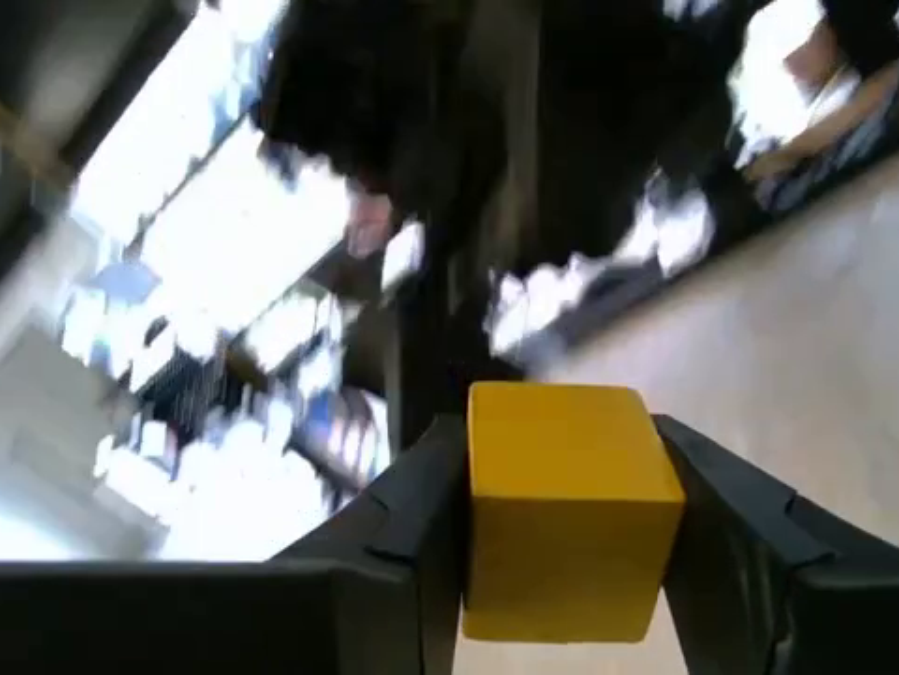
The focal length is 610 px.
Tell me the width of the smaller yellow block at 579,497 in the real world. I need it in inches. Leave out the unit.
1.2
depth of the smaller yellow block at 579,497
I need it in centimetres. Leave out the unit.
7.8
